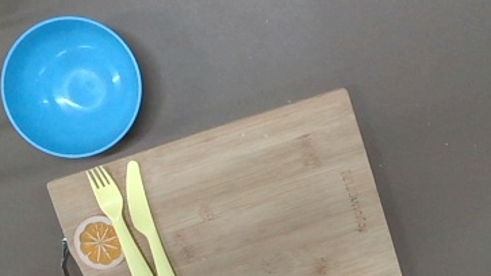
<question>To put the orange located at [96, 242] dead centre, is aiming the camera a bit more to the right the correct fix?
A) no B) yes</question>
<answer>A</answer>
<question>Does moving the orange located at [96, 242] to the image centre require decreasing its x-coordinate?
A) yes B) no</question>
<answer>B</answer>
